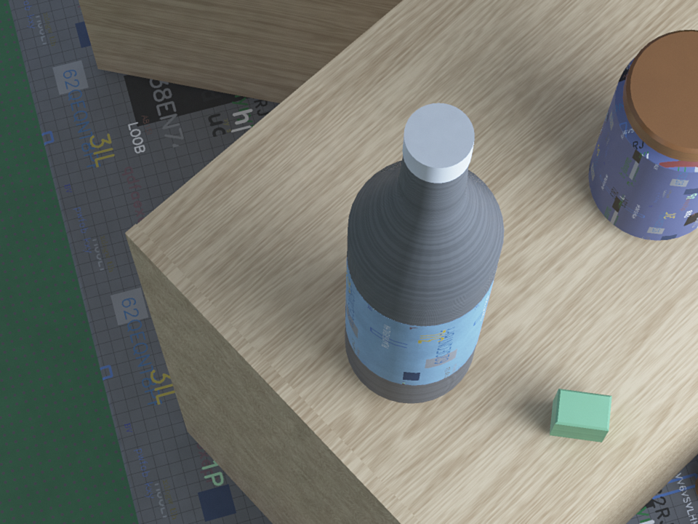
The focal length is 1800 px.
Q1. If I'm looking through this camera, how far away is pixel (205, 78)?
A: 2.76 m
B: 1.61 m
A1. B: 1.61 m

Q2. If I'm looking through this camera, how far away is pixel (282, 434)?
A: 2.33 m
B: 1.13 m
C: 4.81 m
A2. B: 1.13 m

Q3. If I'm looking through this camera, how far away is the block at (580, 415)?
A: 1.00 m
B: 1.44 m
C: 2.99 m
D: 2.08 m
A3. A: 1.00 m

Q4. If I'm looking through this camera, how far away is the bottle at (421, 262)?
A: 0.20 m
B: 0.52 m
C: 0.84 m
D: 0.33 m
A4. C: 0.84 m

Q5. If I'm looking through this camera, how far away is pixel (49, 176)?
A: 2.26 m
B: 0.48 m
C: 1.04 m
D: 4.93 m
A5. A: 2.26 m

